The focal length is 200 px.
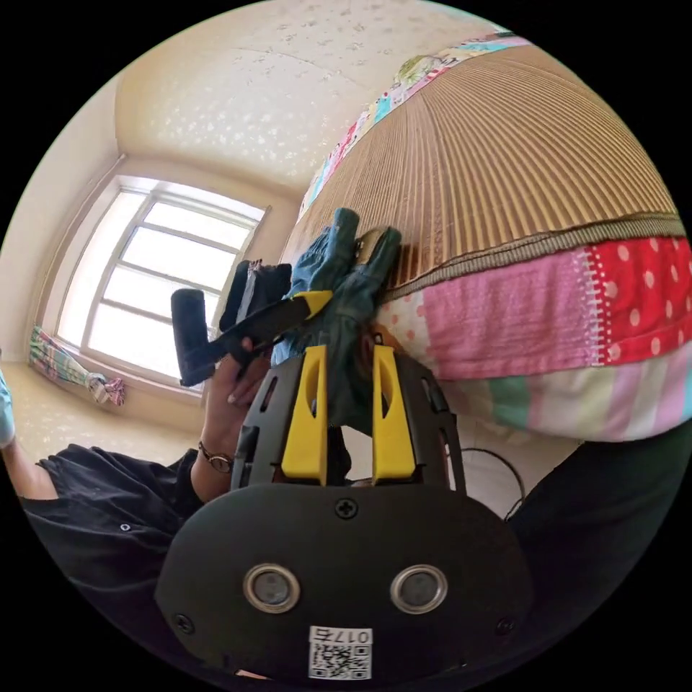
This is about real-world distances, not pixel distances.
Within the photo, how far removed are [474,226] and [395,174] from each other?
280mm

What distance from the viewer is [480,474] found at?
59.2 centimetres

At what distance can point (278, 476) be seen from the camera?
5.7 centimetres

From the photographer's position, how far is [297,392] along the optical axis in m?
0.087

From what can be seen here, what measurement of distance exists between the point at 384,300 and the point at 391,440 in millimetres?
180

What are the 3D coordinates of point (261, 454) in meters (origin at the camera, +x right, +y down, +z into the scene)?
(-0.030, 0.036, 0.062)

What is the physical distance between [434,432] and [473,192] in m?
0.216

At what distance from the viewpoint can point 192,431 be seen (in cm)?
150.5

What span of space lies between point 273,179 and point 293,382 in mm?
2673

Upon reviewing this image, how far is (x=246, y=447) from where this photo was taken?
6.5 cm

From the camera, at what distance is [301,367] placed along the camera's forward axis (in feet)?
0.325

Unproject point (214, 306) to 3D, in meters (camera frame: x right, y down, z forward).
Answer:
(-1.396, -0.484, 1.826)

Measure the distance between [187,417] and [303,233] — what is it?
1.858 m

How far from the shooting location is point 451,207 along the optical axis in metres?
0.156

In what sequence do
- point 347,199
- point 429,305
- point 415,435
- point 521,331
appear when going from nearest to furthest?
1. point 415,435
2. point 521,331
3. point 429,305
4. point 347,199

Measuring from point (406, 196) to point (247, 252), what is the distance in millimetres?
2104

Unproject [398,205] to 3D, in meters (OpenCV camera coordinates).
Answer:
(0.079, -0.226, 0.255)

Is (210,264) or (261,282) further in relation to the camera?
(210,264)

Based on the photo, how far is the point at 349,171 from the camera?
573 mm

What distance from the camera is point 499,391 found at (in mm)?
135

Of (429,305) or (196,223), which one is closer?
(429,305)

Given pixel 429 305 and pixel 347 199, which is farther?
pixel 347 199

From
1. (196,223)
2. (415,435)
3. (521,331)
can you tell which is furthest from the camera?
(196,223)
